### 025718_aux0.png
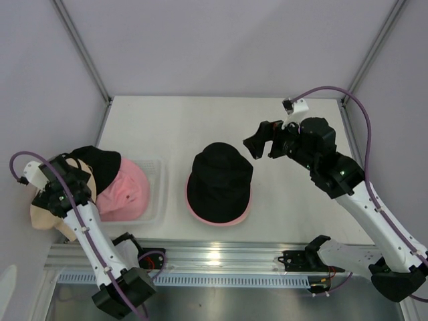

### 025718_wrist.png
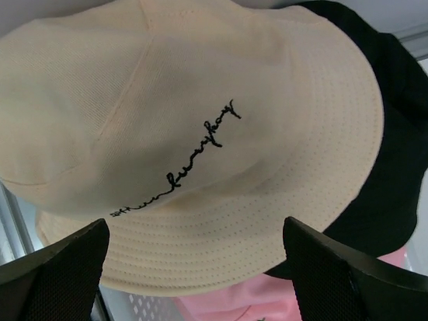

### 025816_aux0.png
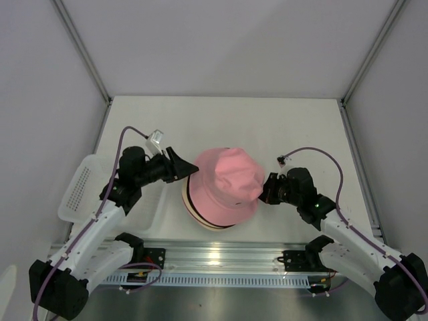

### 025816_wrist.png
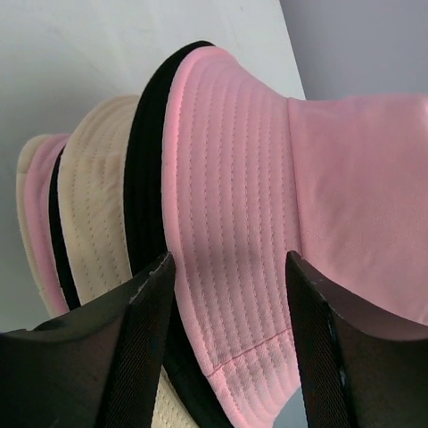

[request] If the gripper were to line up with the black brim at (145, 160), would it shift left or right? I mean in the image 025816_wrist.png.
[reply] left
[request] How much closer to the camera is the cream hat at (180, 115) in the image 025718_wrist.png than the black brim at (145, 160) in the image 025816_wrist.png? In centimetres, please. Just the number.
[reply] 2.8
